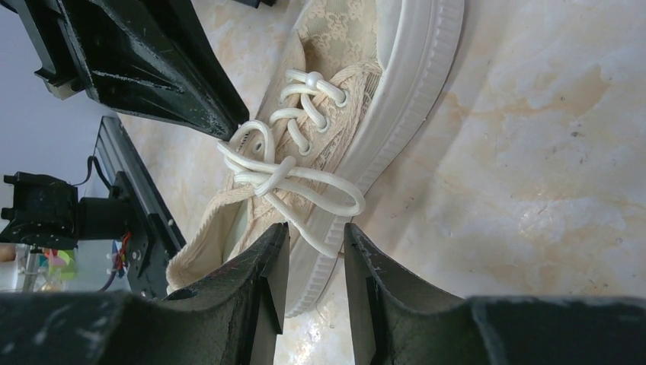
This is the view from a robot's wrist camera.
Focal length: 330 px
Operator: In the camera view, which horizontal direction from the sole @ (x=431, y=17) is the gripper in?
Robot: left
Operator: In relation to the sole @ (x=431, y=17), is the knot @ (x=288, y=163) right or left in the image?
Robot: left
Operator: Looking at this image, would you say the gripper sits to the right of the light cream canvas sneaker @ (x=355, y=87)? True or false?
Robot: False
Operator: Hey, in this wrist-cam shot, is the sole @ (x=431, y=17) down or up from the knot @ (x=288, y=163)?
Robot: up
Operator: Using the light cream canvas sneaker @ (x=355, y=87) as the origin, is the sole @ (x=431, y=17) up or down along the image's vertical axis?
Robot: up
